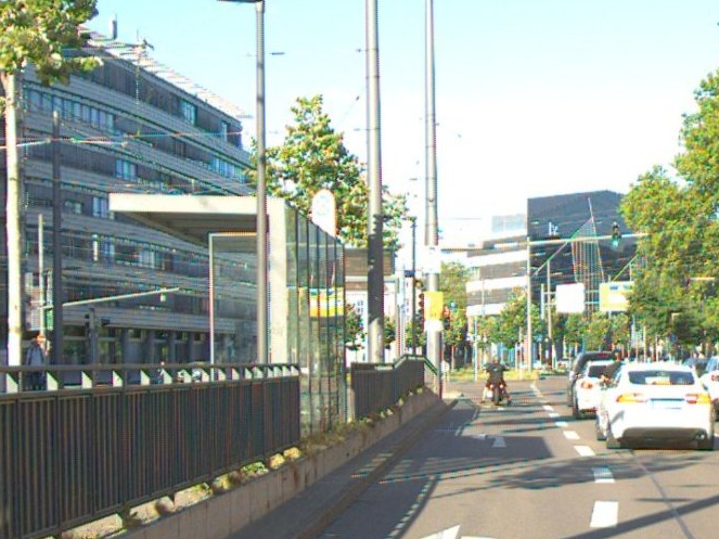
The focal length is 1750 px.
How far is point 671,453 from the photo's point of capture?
28.3m

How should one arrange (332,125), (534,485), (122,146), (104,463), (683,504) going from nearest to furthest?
1. (104,463)
2. (683,504)
3. (534,485)
4. (332,125)
5. (122,146)

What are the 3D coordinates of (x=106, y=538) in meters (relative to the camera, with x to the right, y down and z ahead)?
(-1.44, 1.47, 10.10)

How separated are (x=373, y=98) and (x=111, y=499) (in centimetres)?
2609

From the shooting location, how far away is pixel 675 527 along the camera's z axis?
1600cm

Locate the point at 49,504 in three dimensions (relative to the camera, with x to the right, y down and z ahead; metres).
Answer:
(-1.60, 1.16, 9.21)

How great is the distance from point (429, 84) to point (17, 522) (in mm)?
53198

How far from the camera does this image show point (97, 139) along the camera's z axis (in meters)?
36.7

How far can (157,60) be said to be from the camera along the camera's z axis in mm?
36745

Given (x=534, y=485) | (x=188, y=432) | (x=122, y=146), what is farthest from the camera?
(x=122, y=146)

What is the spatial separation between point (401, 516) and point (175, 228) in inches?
248

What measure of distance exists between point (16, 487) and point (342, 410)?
48.7ft

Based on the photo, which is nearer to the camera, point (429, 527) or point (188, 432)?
point (188, 432)

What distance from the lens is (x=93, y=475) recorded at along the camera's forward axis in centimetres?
1006

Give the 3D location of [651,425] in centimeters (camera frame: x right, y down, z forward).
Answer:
(493, 252, 2927)

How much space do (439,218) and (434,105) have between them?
6100mm

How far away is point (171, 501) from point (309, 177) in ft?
65.7

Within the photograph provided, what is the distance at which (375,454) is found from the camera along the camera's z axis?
25.1 metres

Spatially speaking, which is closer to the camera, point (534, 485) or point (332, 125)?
point (534, 485)

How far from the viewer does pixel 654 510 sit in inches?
703

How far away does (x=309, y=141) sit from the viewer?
31920 millimetres

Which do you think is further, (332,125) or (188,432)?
(332,125)

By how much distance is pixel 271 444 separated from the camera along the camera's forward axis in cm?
1687
